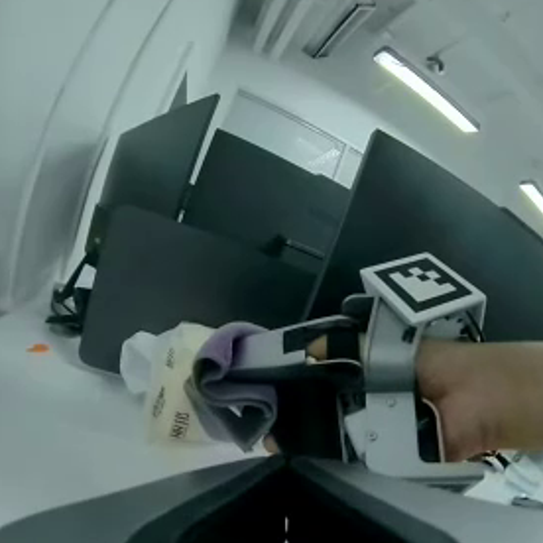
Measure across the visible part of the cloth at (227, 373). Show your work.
Real size ~ 8.2 cm
Opposite edges: (219, 329), (241, 445)
Size in pixels = sqrt((241 - 219)**2 + (445 - 329)**2) = 118 px
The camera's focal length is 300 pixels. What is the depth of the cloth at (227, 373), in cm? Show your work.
Distance = focal length * real size / size in pixels = 300 * 8.2 / 118 = 20.8 cm
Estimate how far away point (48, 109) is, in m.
0.423
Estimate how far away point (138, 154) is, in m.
0.606
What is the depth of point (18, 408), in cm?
27.2
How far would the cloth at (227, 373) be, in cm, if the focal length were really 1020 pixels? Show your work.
Distance = focal length * real size / size in pixels = 1020 * 8.2 / 118 = 70.9 cm
